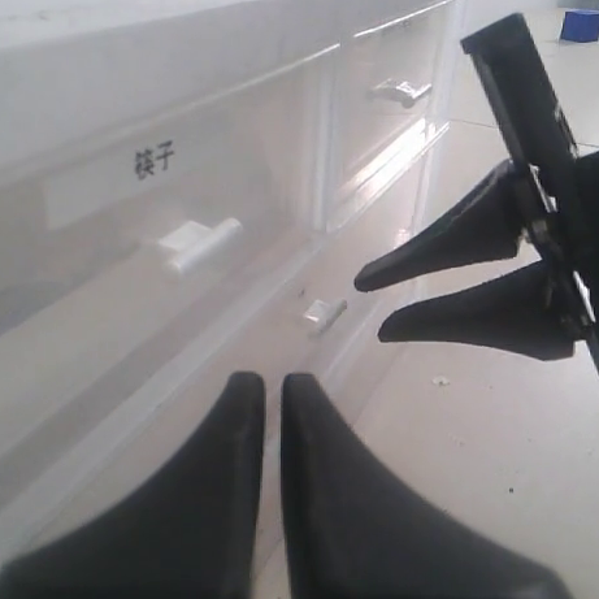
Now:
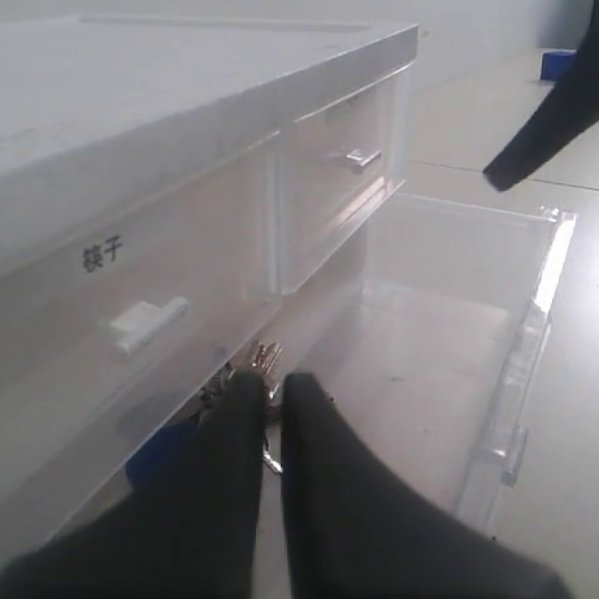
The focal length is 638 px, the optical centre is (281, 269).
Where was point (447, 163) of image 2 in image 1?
[459, 126]
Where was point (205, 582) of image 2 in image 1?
on the gripper
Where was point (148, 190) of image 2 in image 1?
[208, 89]
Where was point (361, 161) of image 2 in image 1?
[413, 94]
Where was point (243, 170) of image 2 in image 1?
[299, 85]
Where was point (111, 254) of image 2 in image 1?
[163, 161]
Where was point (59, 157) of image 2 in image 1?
[118, 31]
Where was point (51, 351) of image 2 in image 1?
[96, 265]
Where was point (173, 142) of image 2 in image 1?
[236, 36]
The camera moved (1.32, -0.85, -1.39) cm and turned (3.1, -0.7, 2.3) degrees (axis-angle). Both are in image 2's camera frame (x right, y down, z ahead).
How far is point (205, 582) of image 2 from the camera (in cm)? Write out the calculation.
Same point in image 1: it moves with the camera, so can't triangulate
Depth ≈ 5.3 cm
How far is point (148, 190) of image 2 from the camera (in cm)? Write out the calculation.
Same point in image 1: (208, 89)
Lens distortion: small
With the camera's turn undone = (208, 89) rotated by (-3.1, 0.7, -2.3) degrees = (210, 129)
Parallax in x = 210 - 148 = 62 px
Pixels from centre = 210 - 281 = -71 px
Depth = (focal length * move right - pixels from centre * move ahead) / parallax = (638 * 1.32 - (-71) * (-1.39)) / 62 = (842.16 - 98.69) / 62 = 743.47 / 62 = 12.0 cm
